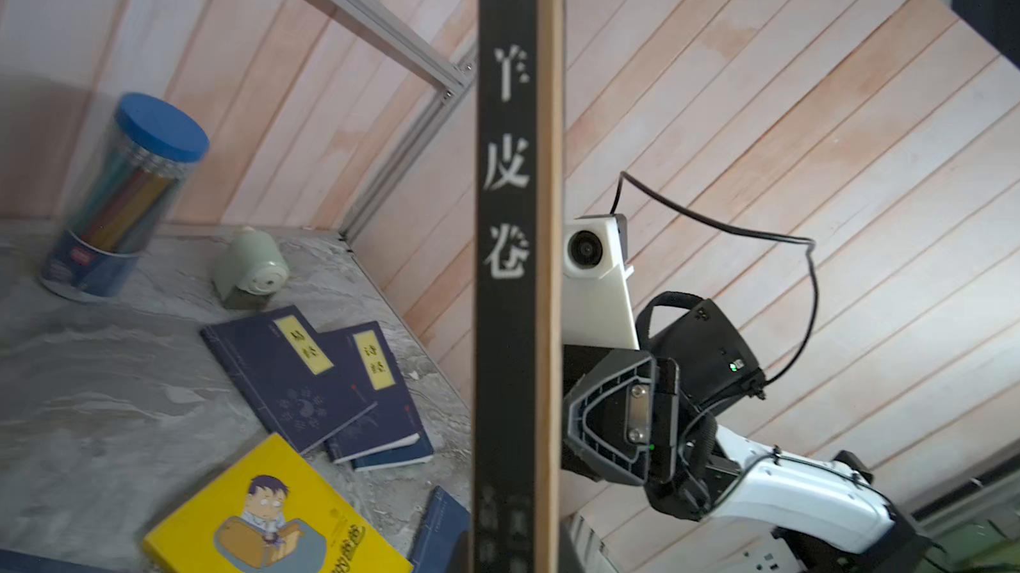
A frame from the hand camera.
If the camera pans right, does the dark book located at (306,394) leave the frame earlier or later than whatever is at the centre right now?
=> earlier
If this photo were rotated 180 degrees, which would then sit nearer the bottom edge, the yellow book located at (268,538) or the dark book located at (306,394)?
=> the dark book
